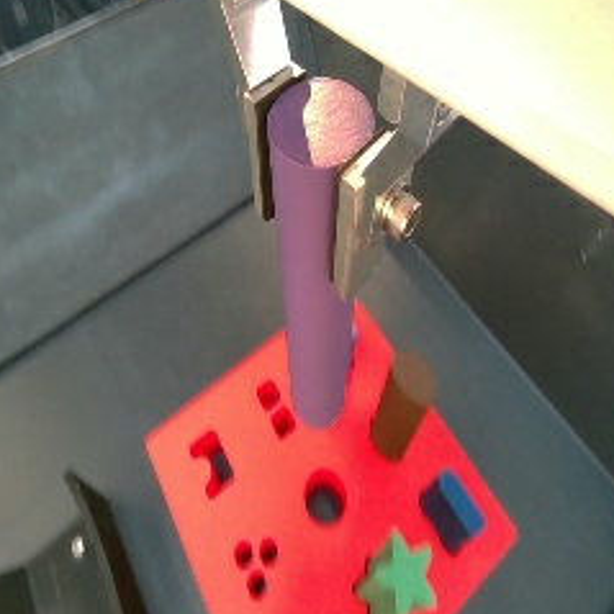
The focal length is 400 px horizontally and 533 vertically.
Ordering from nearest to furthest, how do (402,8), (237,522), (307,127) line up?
1. (402,8)
2. (307,127)
3. (237,522)

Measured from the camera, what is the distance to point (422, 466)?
0.350m

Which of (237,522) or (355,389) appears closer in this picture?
(237,522)

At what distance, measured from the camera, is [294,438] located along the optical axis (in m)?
0.358

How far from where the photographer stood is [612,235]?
1.090ft

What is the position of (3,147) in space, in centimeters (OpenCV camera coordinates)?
(-32.6, -12.9, 41.9)

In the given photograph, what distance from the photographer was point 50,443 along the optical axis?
0.401m

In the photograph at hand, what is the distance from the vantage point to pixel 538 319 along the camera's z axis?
1.338 ft

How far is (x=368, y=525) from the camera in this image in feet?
1.083

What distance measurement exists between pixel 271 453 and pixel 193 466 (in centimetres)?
6.8

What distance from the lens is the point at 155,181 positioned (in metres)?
0.483

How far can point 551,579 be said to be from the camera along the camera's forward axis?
360 millimetres

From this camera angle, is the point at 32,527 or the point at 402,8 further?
the point at 32,527

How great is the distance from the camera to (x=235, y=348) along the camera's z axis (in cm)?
44.9

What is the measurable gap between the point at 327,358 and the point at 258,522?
7.65 inches

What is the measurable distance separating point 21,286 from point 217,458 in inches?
10.43

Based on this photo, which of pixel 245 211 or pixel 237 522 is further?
pixel 245 211

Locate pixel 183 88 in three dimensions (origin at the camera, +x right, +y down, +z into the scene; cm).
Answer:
(-15.2, -20.2, 48.8)

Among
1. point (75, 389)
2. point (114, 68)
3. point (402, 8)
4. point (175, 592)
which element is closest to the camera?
point (402, 8)

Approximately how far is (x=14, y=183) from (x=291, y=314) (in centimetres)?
41.9

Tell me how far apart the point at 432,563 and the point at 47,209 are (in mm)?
472

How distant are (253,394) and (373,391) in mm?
113

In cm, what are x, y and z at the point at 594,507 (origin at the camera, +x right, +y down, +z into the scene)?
(27.5, 14.4, 38.6)
